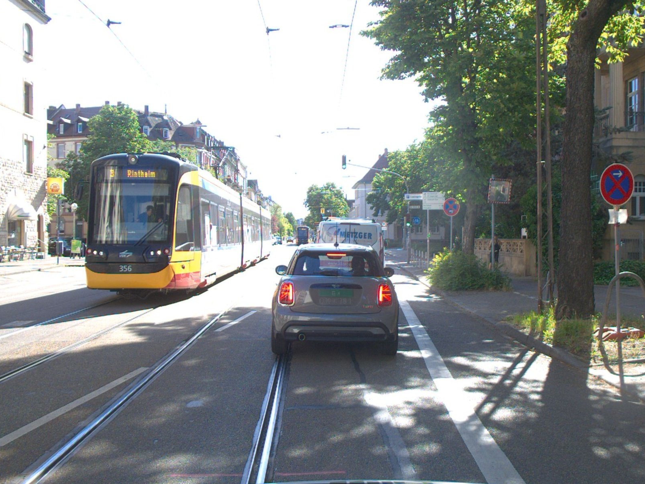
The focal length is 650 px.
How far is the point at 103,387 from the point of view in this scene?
6.77 metres

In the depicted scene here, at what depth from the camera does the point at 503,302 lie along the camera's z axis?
53.0ft

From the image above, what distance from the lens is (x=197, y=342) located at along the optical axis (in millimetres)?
9719

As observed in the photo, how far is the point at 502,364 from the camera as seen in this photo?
27.2 ft

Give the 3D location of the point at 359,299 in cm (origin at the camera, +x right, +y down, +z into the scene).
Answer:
(47, 68, 816)

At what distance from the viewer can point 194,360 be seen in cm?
831

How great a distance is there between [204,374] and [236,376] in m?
0.37

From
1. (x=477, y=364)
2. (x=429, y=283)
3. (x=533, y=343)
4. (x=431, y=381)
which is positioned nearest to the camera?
(x=431, y=381)

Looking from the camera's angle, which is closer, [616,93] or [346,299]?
[346,299]

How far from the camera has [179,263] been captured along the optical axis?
15673mm

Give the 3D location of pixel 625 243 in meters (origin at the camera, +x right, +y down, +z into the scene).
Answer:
(12.63, 0.07, 26.66)

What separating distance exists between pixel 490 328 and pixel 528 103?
10.6 metres

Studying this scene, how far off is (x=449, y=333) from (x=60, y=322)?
7.08 m

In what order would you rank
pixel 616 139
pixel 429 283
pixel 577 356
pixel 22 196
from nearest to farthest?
1. pixel 577 356
2. pixel 429 283
3. pixel 616 139
4. pixel 22 196

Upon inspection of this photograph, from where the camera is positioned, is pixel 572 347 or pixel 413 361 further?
pixel 572 347

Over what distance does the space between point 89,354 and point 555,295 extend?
321 inches

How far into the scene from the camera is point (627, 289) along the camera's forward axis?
1788 centimetres

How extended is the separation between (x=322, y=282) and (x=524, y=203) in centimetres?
1608

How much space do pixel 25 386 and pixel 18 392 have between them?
0.20m

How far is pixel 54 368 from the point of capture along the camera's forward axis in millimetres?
7893

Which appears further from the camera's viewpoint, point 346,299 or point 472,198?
point 472,198

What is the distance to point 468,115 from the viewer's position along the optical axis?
1981 cm

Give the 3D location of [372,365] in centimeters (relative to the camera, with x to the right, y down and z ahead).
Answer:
(61, 144, 798)
